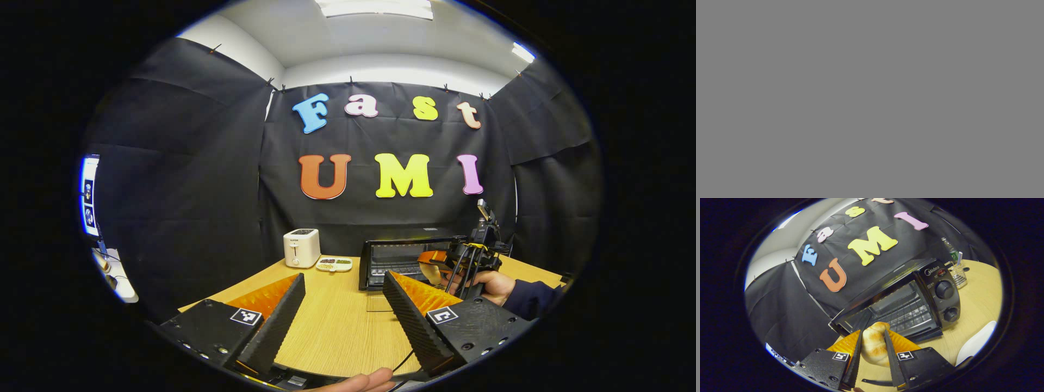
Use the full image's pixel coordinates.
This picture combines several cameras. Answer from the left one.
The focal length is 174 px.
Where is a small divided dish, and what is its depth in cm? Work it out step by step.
Position in the image: (334, 263)
Endpoints: (315, 265), (353, 265)
Apparent size = 353 - 315 = 38 px
True size ≈ 14.6 cm
Depth = focal length · true size / apparent size = 174 · 14.6 / 38 = 66.9 cm
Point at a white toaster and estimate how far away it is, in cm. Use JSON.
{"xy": [301, 247], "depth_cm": 61.1}
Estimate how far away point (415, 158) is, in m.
0.917
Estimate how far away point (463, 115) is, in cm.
90.1
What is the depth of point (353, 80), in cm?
104.3
